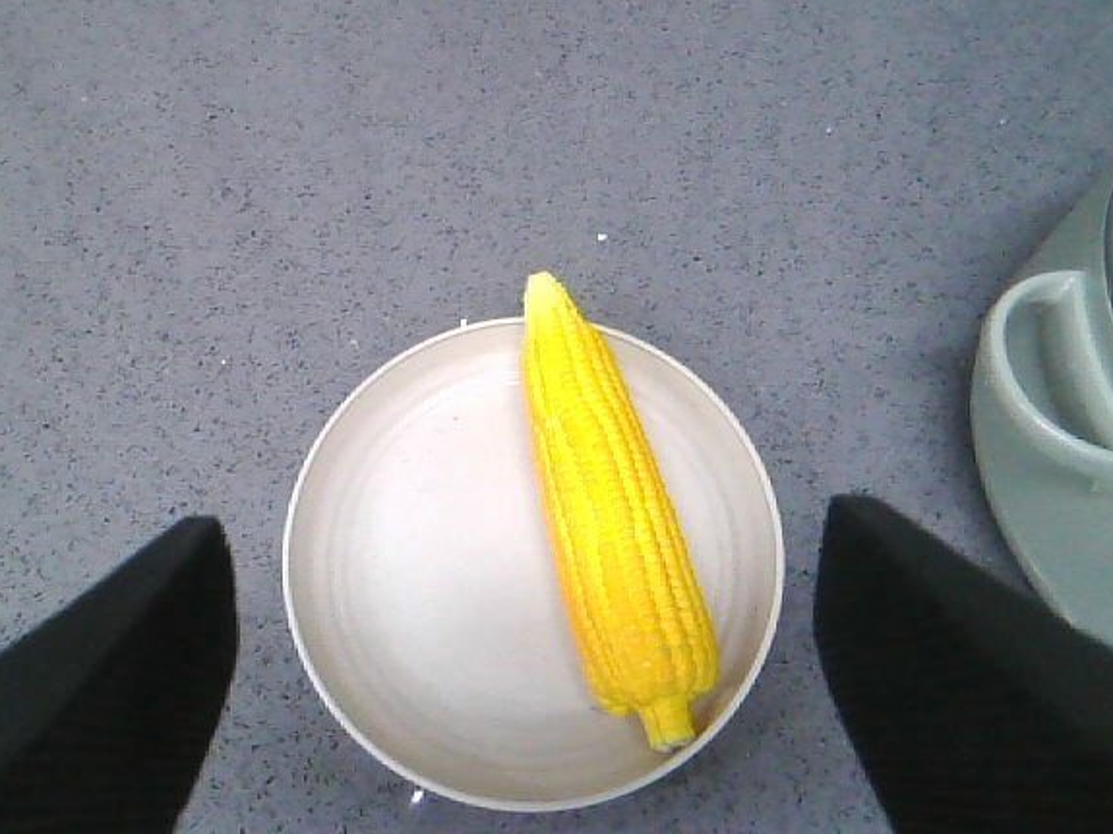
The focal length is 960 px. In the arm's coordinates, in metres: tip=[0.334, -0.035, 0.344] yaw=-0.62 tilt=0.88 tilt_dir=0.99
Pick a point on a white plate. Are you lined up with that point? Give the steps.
White plate: pixel (393, 583)
Where the gripper would land if lowered straight down: (540, 756)
Offset right in the picture ≈ -0.058 m
Offset up in the picture ≈ 0.064 m
Picture right, in the arm's axes = (cos(yaw), sin(yaw)) = (cos(-0.62), sin(-0.62)) = (0.814, -0.581)
Picture up, in the arm's axes = (-sin(yaw), cos(yaw)) = (0.581, 0.814)
Move = offset right × picture right + offset up × picture up = -0.058 × (0.814, -0.581) + 0.064 × (0.581, 0.814) = (-0.010, 0.086) m
New position = tip + move = (0.334, -0.035) + (-0.010, 0.086) = (0.324, 0.051) m
Length of the move = √((-0.010)² + 0.086²) = 0.087 m
Lined up (within 0.02 m)? 0.087 ≥ 0.02, so no
